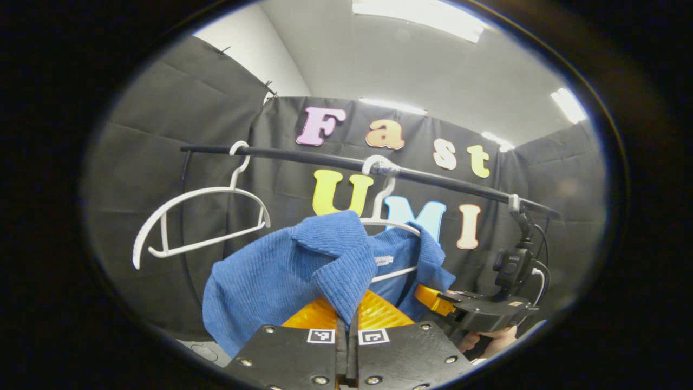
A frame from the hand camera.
Q1. In this picture, how far from the camera is the surface at x=296, y=251, in millimetres?
A1. 155

Q2. Distance from the surface at x=379, y=90 to the surface at x=319, y=309, in millimetres?
A2. 3070

Q3. Estimate the distance from the camera to the surface at x=377, y=111. [millimetres]
A3. 1051

Q4. How far does the camera sit from the surface at x=319, y=309, in millimetres?
A4. 90

Q5. Of the surface at x=431, y=107 and the surface at x=325, y=190, is the latter farther from the camera? True or false?
A5. False

Q6. depth from camera for the surface at x=379, y=90
[millimetres]
A6. 2280

